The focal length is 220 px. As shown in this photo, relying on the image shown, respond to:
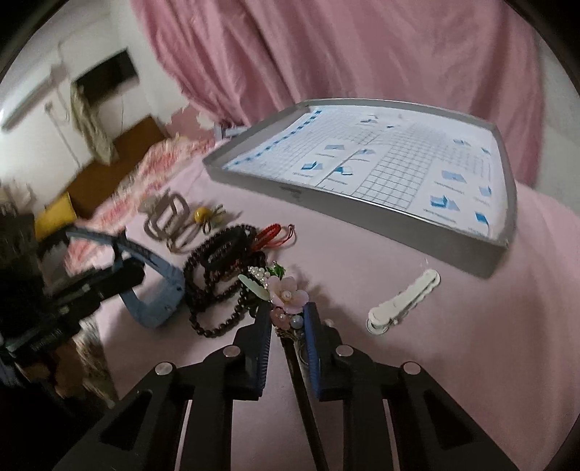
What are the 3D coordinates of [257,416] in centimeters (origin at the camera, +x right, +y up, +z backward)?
(-1.6, -9.1, -9.8)

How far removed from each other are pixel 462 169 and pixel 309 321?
217 mm

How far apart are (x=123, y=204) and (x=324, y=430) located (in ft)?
5.968

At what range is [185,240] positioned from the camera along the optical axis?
226mm

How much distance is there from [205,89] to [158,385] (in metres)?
1.406

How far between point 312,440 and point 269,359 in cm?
5.5

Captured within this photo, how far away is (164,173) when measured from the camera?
1.361m

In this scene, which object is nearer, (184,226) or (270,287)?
(270,287)

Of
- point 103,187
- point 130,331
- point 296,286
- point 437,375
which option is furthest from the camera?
point 103,187

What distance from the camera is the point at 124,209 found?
1.232 metres

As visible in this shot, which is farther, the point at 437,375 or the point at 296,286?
the point at 296,286

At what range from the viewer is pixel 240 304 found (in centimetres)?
14.9

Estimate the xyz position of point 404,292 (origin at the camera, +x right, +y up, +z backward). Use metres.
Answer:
(0.069, -0.023, -0.116)

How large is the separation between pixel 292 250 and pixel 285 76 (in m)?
0.786

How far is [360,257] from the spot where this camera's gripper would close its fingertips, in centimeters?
6.1

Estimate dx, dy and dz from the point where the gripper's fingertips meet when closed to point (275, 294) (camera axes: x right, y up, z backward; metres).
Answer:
(-0.008, 0.012, -0.003)

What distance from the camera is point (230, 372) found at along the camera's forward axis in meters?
0.069

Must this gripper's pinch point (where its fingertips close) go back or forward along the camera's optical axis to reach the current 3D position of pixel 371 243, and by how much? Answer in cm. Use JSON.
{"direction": "forward", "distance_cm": 2.0}

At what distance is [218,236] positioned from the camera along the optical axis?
7.85 inches

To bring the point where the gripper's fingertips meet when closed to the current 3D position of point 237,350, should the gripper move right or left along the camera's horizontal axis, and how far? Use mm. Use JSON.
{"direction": "left", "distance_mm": 20}

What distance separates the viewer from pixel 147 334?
6.25 inches

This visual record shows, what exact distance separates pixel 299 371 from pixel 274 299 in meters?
0.045

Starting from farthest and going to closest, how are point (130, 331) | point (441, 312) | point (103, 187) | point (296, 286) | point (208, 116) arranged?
1. point (103, 187)
2. point (208, 116)
3. point (130, 331)
4. point (296, 286)
5. point (441, 312)

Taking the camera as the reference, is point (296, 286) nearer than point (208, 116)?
Yes

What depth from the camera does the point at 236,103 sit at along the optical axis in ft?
2.235

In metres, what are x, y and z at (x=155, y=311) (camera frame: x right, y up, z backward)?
(-0.099, -0.045, -0.143)

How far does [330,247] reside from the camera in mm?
159
